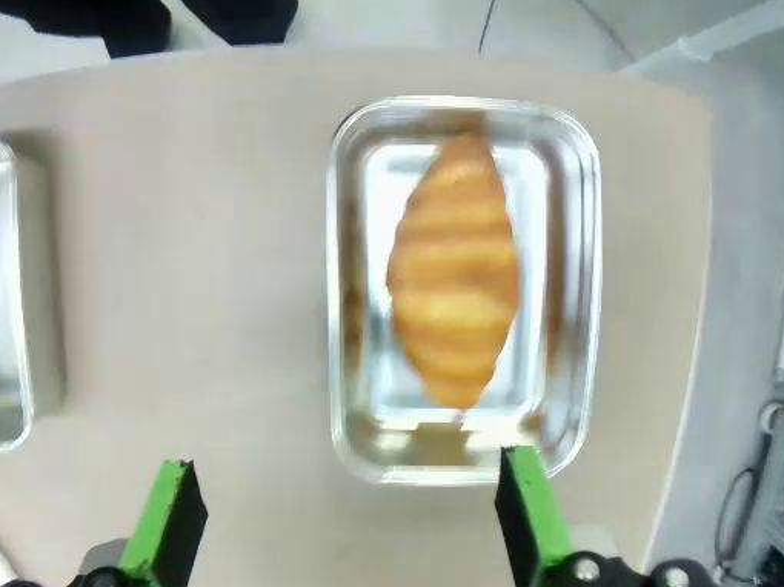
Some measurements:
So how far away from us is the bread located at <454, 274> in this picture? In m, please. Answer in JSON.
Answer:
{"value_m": 0.256}
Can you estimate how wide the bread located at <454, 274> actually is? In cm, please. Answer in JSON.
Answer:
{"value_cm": 6.4}
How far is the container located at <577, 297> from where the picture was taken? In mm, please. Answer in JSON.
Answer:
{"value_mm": 260}
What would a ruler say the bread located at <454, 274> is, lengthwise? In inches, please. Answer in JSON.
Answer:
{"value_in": 5.3}
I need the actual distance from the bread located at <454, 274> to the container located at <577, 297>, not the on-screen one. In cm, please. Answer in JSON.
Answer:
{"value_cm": 6.6}
